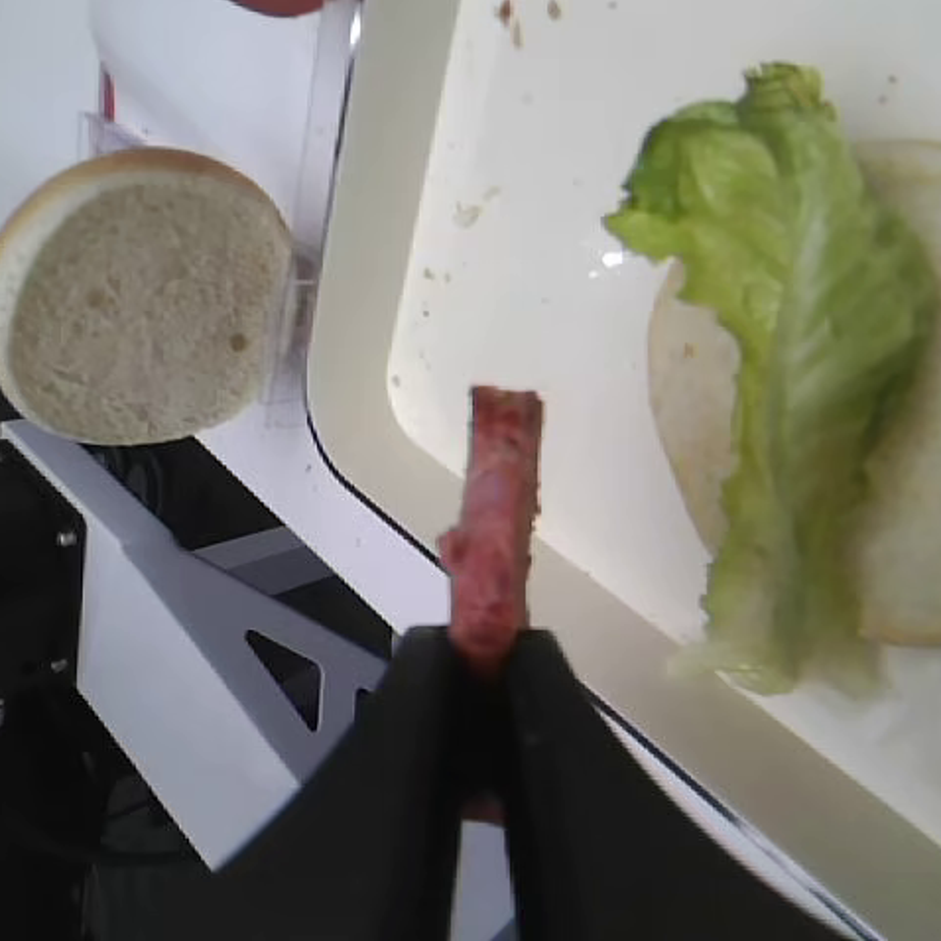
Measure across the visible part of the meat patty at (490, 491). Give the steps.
Physical size ~ 3.7 cm
Edge pixels: (474, 671), (500, 388)
Size in the image = sqrt((500 - 474)**2 + (671 - 388)**2) = 284 px
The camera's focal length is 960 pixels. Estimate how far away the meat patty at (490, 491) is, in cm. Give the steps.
Distance from the camera = focal length * physical size / size in the image = 960 * 3.7 / 284 = 12.5 cm
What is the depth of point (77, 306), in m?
0.264
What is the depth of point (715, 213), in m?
0.171
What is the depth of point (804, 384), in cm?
15.5
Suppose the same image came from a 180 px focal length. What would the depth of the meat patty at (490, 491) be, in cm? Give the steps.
Distance from the camera = focal length * physical size / size in the image = 180 * 3.7 / 284 = 2.3 cm
